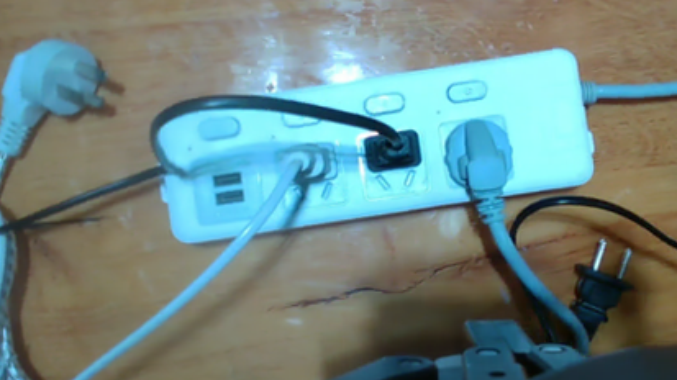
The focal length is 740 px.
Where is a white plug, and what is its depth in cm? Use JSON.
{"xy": [54, 76], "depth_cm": 37.3}
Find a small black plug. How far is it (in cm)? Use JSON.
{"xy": [602, 287], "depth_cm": 38.5}
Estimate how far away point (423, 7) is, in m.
0.407
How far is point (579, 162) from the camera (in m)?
0.371
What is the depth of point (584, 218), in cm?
40.1
